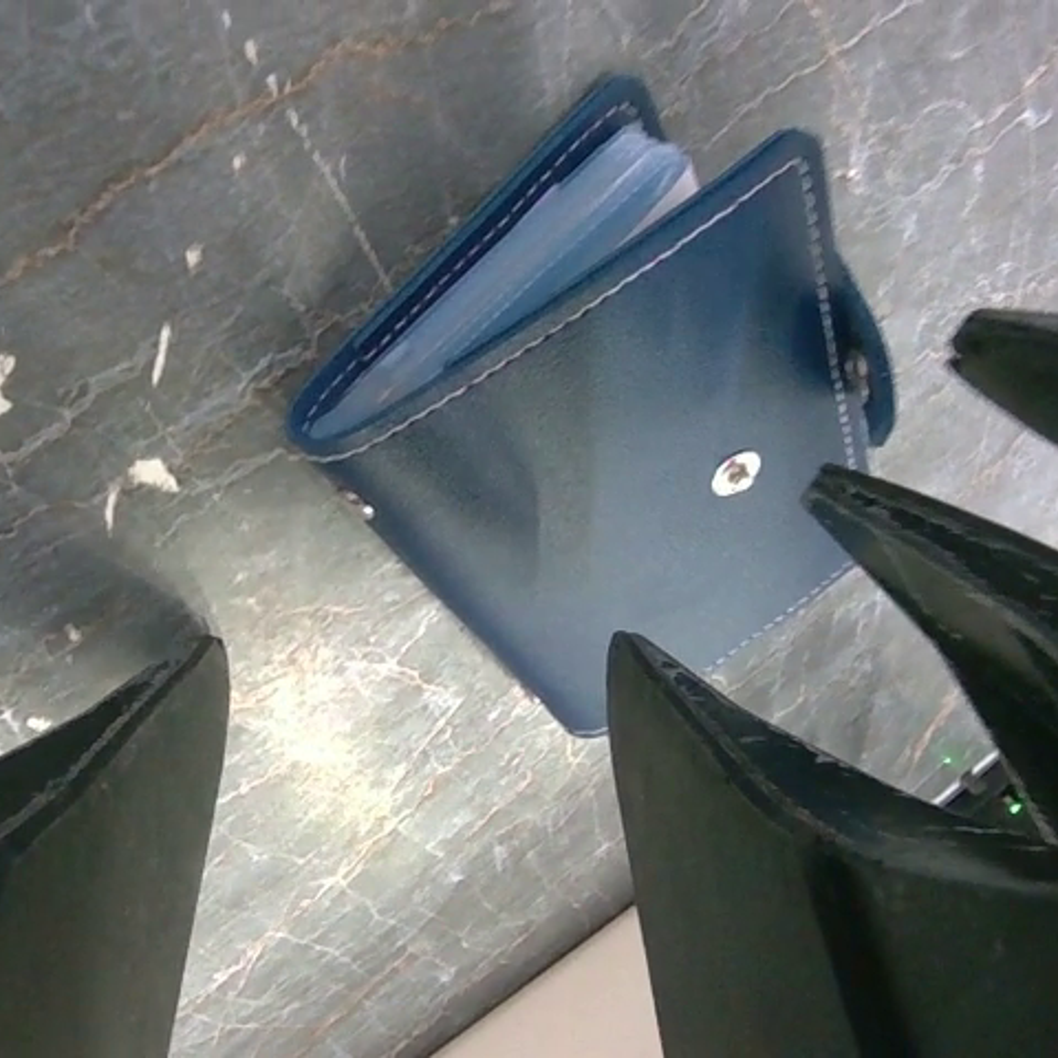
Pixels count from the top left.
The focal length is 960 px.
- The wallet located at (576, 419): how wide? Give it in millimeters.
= 82
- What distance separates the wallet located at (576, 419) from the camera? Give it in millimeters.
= 139
